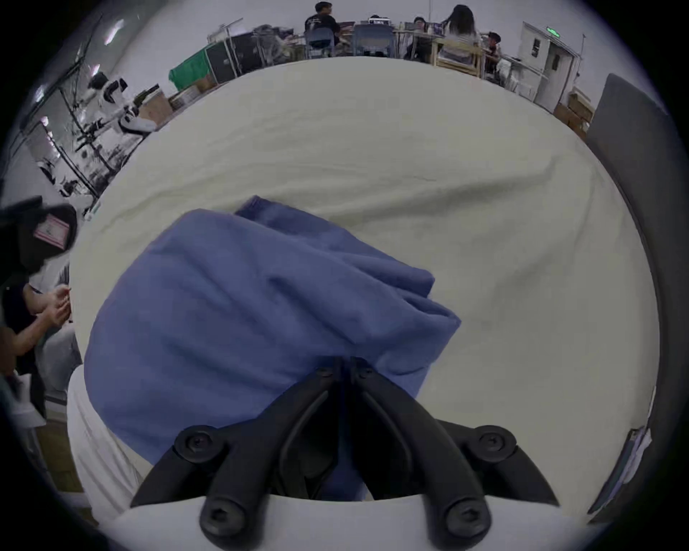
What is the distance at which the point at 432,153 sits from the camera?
18.6 cm

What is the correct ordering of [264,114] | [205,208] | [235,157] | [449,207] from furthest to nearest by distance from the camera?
[264,114], [235,157], [205,208], [449,207]

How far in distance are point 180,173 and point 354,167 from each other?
292 millimetres

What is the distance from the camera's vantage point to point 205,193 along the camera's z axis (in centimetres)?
19.7

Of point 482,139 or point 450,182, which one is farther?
point 482,139

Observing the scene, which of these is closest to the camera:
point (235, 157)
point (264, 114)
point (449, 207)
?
point (449, 207)

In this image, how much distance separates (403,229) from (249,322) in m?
0.151

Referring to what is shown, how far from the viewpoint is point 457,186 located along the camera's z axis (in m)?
0.162

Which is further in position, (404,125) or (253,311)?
(404,125)

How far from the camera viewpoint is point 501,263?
131 mm

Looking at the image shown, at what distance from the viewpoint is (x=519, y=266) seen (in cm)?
12.8

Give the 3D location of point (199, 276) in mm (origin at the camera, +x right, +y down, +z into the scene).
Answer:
(-136, 0, 161)

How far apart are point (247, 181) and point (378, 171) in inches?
5.47

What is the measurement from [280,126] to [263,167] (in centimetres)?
11.2

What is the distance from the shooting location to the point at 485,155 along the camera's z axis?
18.5 centimetres

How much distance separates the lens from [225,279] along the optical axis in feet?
0.527

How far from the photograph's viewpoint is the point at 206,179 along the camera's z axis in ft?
0.688

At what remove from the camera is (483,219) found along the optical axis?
0.475 ft

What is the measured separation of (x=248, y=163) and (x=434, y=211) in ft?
0.713

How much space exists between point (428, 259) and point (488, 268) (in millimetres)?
51

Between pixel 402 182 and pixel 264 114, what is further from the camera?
pixel 264 114

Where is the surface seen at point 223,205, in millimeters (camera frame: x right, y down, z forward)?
(-128, -75, 183)

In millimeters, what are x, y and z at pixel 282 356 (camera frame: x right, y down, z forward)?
(-53, 69, 161)
